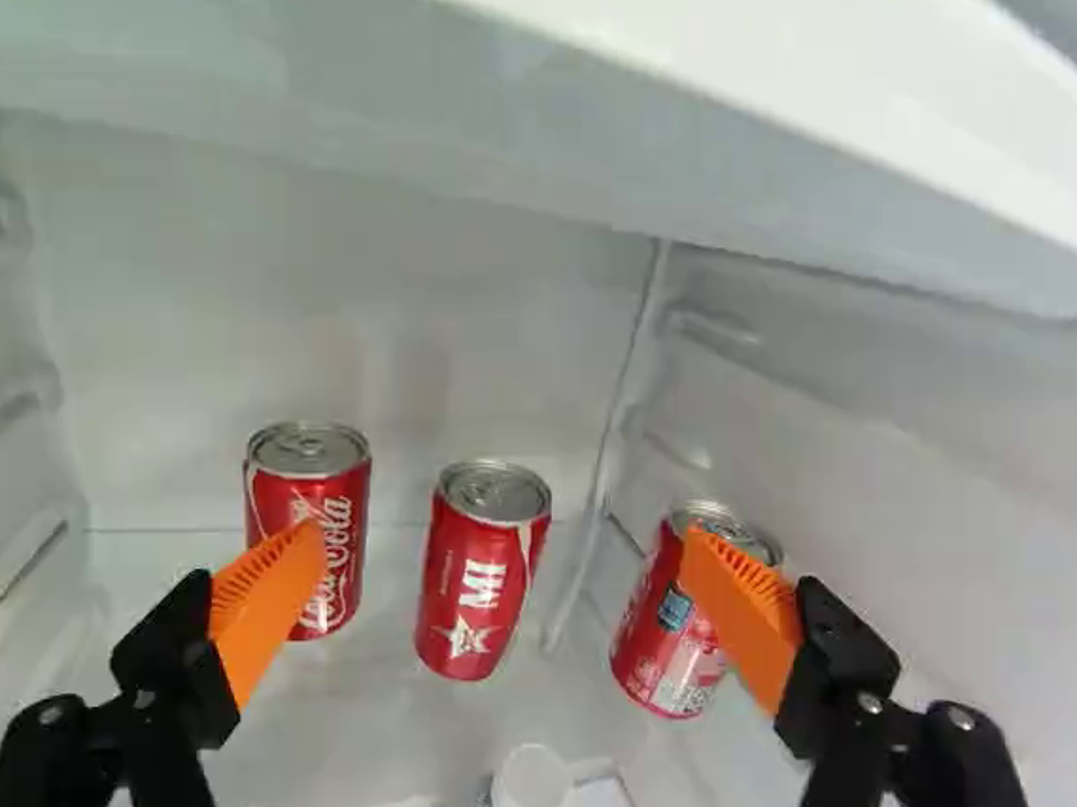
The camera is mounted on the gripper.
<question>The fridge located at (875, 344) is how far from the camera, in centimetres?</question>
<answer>about 20.2 centimetres</answer>
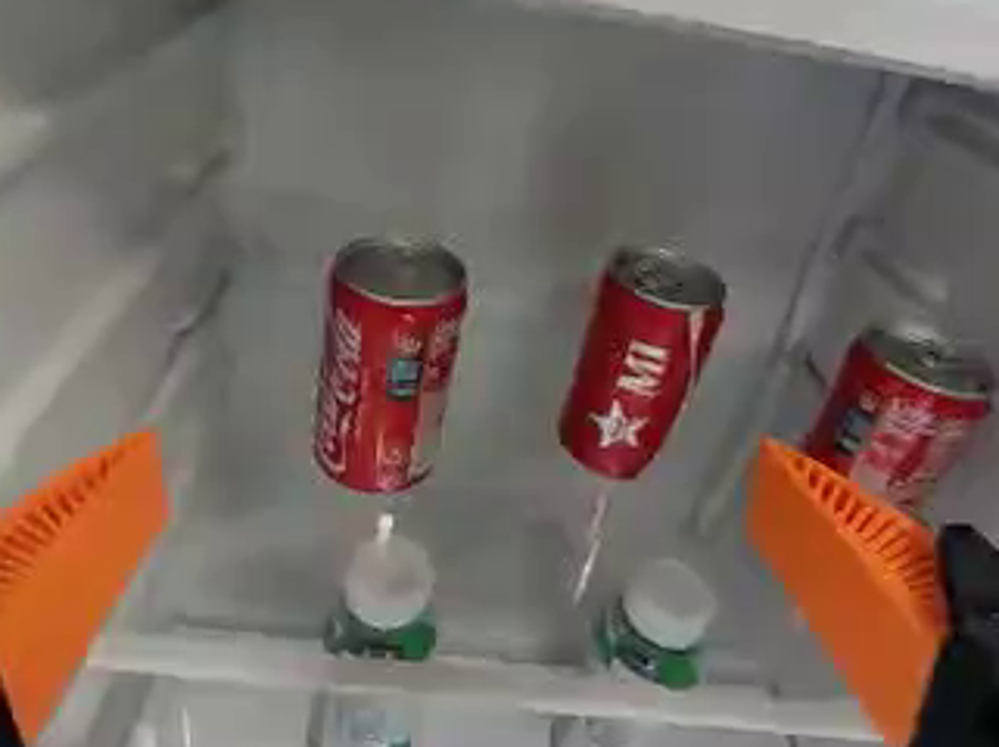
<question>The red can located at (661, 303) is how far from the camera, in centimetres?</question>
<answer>about 32.0 centimetres</answer>
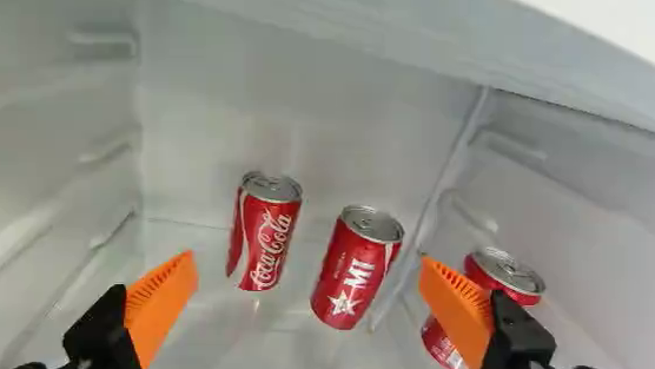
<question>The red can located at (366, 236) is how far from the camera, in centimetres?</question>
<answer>about 21.4 centimetres</answer>
